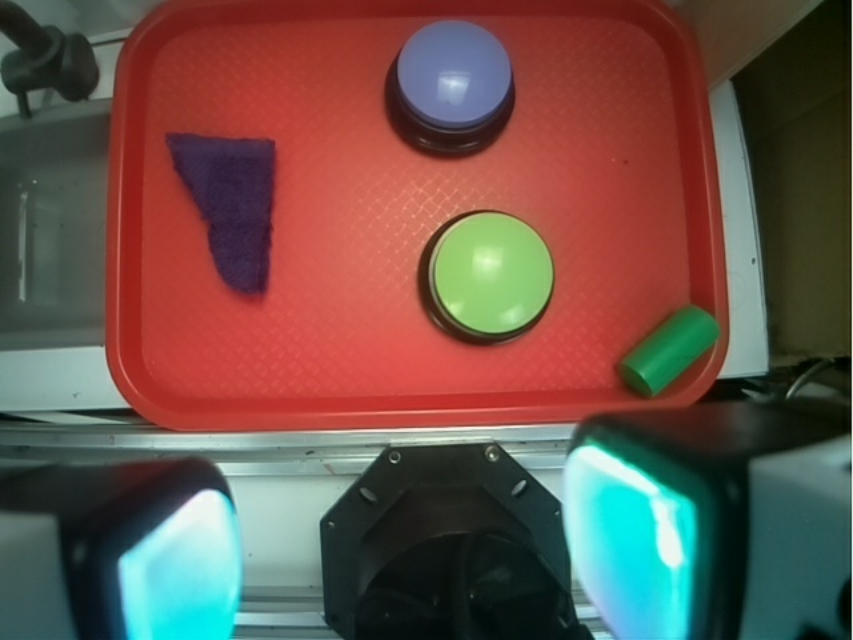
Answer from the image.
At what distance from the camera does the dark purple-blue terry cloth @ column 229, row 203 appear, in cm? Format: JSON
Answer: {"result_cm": 28.5}
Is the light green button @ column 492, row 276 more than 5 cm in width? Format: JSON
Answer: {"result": true}
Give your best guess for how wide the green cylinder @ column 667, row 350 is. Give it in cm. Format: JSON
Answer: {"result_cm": 3.2}
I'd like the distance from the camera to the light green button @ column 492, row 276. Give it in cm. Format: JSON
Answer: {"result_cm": 26.2}
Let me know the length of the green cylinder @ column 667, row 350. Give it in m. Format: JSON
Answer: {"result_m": 0.072}
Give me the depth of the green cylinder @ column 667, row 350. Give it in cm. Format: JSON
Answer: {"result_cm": 27.8}
